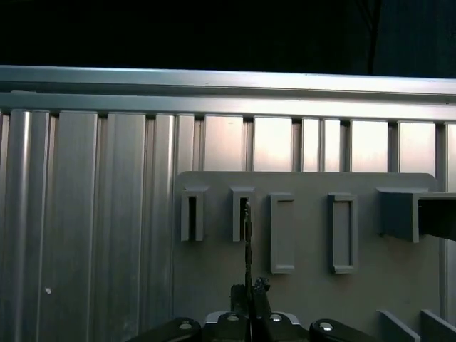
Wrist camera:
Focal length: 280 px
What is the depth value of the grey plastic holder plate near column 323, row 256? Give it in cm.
~22.0 centimeters
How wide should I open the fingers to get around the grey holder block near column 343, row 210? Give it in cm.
~2.1 centimeters
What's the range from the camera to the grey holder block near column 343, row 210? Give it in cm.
~21.3 centimeters
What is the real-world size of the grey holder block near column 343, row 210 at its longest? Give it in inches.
~2.3 inches
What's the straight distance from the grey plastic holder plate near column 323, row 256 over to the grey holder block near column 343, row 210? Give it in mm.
~39 millimeters
